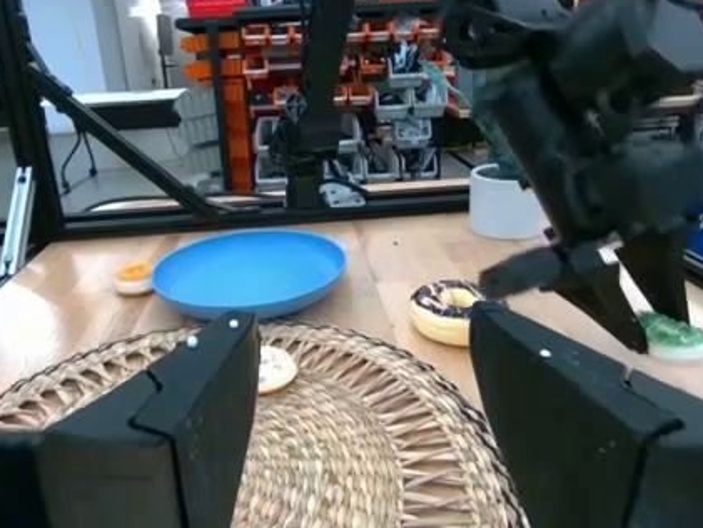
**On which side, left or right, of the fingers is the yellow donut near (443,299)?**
right

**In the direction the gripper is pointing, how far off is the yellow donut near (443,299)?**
approximately 31.4 cm

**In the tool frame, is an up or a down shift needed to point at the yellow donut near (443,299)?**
down

